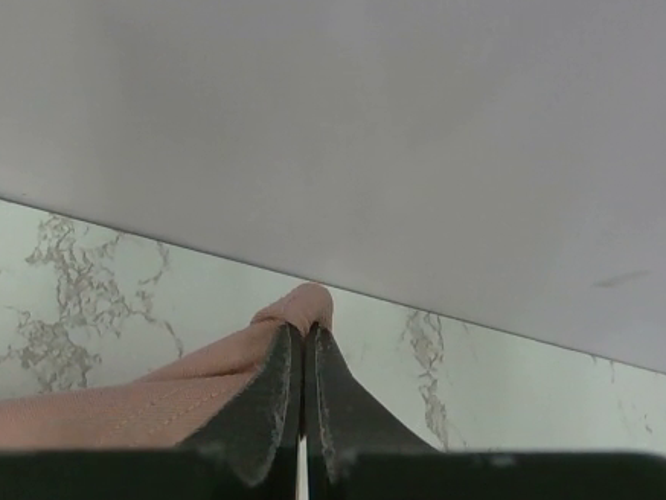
Please tell me the depth of point [465, 284] as seen from the camera.
about 10.1 inches
How far into the scene is point [585, 2], counting from the camera?
about 4.8 inches
camera to point [549, 165] distance pls
about 6.7 inches
What depth would a depth sensor at the camera report for point [628, 32]?
about 5.0 inches
how far away is point [209, 273] from the camera in this shot
about 10.3 inches
Could you estimate how far point [416, 416] is from the camera?
about 10.6 inches
